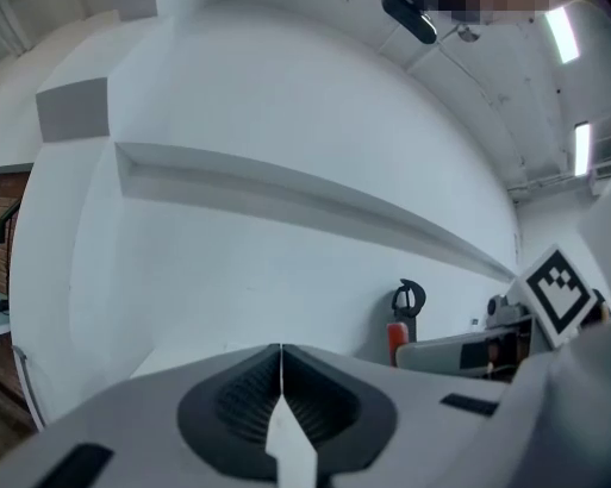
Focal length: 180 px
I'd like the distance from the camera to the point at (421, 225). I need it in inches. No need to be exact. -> Approximately 40 in
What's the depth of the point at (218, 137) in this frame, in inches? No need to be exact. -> Approximately 21 in
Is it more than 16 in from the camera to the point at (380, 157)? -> Yep
